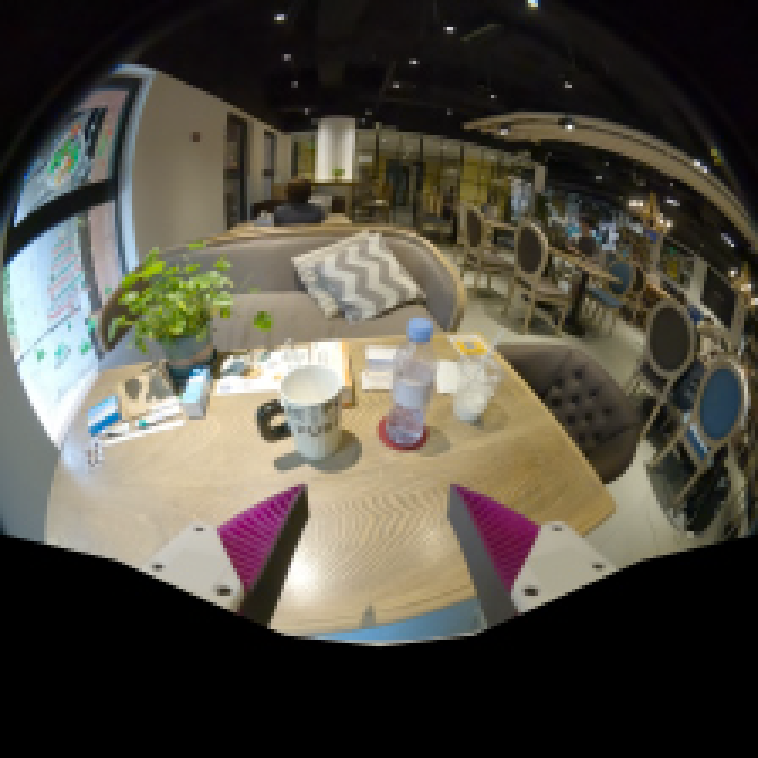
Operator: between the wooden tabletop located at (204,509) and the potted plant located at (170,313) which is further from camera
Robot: the potted plant
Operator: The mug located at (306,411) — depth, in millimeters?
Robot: 378 mm
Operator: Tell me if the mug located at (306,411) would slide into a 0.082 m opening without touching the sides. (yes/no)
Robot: no
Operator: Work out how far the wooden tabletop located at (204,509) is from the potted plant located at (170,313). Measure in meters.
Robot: 0.371 m
